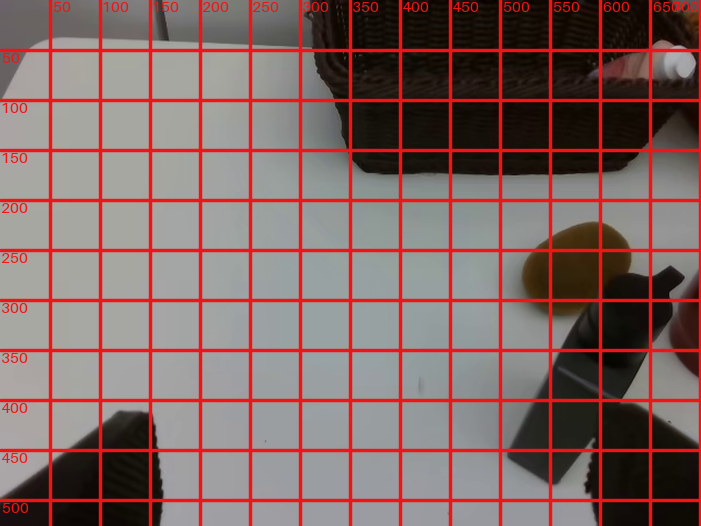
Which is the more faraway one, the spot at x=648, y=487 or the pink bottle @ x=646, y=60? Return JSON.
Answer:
{"estimate": "pink bottle @ x=646, y=60"}
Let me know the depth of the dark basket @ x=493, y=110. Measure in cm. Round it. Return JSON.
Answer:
{"estimate_cm": 54}
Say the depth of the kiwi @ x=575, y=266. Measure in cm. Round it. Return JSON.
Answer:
{"estimate_cm": 48}
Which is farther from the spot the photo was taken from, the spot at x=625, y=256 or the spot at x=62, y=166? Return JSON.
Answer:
{"estimate": "spot at x=62, y=166"}
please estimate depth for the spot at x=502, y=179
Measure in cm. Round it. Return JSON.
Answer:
{"estimate_cm": 62}
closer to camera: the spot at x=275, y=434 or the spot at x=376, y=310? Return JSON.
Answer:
{"estimate": "spot at x=275, y=434"}
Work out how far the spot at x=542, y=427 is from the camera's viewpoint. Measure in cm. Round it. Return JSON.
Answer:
{"estimate_cm": 37}
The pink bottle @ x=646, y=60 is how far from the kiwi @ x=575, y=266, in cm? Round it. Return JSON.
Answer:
{"estimate_cm": 21}
